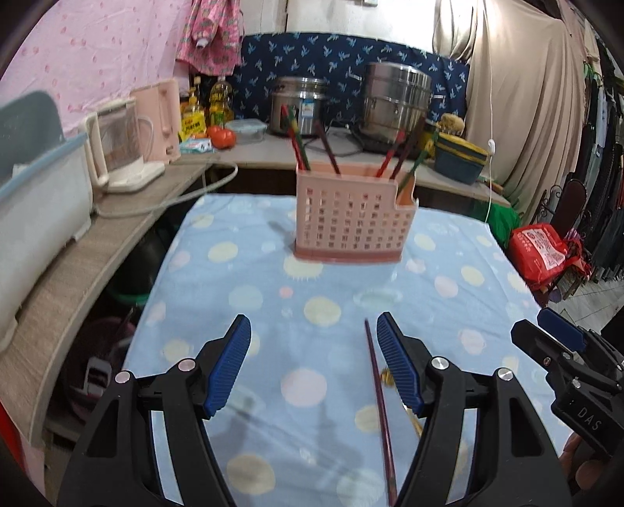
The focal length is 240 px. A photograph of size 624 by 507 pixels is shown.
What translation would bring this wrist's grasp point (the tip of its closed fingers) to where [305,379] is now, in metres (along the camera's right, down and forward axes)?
(-0.007, 0.101, 0.103)

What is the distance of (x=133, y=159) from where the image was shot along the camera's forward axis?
16.46 inches

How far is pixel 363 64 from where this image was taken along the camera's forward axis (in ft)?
2.852

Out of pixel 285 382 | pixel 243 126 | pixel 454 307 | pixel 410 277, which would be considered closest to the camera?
pixel 285 382

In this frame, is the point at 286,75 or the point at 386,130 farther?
the point at 286,75

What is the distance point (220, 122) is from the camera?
0.848 m

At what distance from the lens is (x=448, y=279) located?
1.204ft

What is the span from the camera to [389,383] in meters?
0.230

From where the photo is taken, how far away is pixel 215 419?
0.608 feet

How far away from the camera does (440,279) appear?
14.38 inches

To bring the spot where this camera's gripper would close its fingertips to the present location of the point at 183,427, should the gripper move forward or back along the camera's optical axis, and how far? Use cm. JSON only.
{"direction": "back", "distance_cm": 8.4}

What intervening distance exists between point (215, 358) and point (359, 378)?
8.06 inches

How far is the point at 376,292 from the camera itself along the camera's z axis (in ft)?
1.110

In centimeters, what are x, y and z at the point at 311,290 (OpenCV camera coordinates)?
(-0.1, 5.3, 33.5)

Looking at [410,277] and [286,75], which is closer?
[410,277]

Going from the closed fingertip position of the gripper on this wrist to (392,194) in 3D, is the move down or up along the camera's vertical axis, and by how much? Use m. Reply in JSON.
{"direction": "up", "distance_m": 0.116}

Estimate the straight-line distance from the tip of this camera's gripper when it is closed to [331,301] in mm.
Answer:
196

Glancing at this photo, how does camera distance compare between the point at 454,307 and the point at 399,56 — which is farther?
the point at 399,56

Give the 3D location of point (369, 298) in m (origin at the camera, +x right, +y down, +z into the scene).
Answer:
(0.080, 0.063, 0.329)

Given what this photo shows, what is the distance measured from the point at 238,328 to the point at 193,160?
624 millimetres

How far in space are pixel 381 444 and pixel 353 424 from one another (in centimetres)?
3.8

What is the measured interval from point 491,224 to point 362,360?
0.945 metres

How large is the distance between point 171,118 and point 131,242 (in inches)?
14.50

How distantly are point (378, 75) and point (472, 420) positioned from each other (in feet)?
3.147

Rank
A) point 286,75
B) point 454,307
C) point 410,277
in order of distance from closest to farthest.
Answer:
1. point 454,307
2. point 410,277
3. point 286,75

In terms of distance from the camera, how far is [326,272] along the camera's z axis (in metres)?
0.364

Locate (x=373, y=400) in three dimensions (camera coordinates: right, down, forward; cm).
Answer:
(6.6, 15.7, 21.6)
